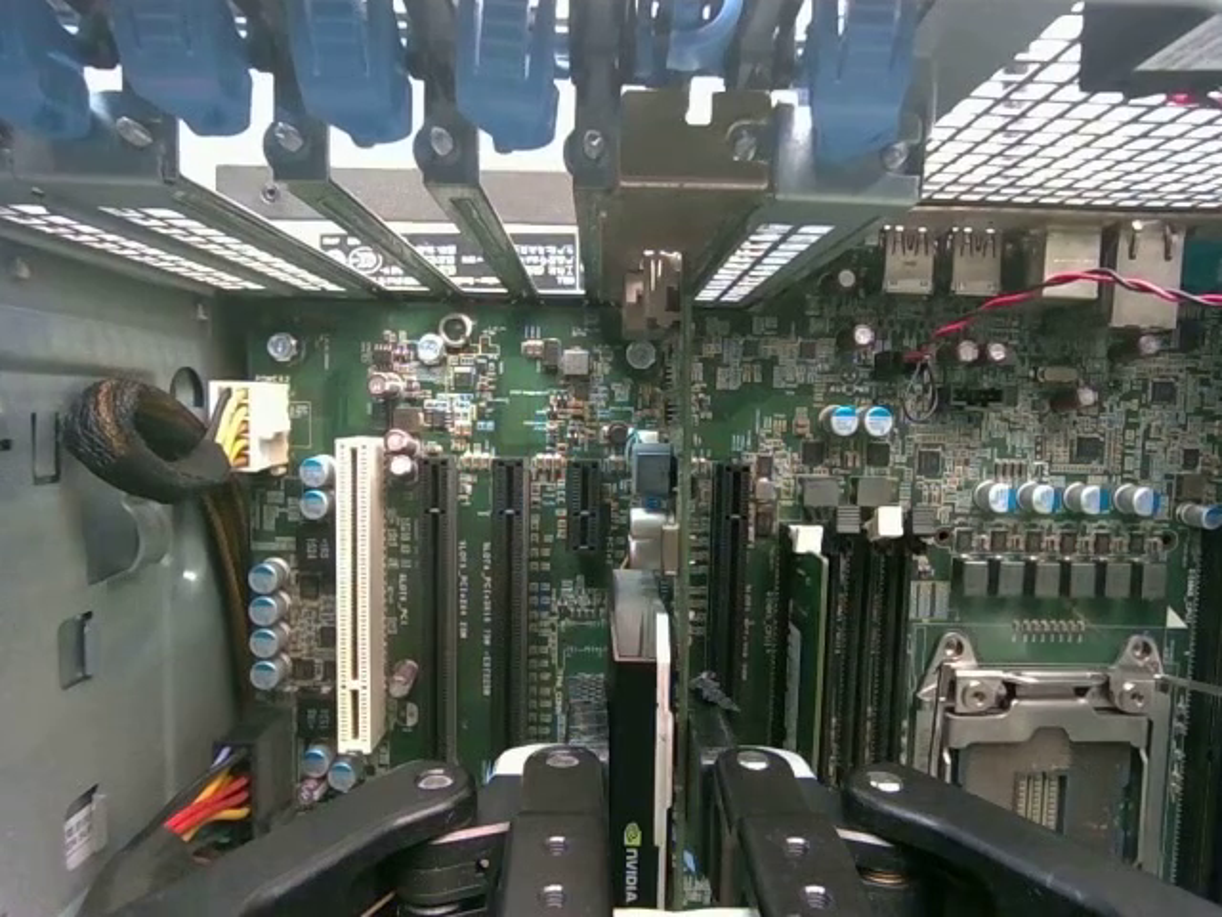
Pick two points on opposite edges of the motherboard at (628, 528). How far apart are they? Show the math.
True size ≈ 27.4 cm
Edge pixels: (252, 498), (1200, 575)
Size in pixels = sqrt((1200 - 252)^2 + (575 - 498)^2) = 951 px
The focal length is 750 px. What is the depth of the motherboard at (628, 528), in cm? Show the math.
Distance = focal length * true size / size in pixels = 750 * 27.4 / 951 = 21.6 cm
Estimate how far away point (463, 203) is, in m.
0.114
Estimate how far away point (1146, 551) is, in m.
0.216
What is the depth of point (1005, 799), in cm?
21.8
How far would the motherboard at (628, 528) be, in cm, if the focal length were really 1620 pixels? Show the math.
Distance = focal length * true size / size in pixels = 1620 * 27.4 / 951 = 46.7 cm
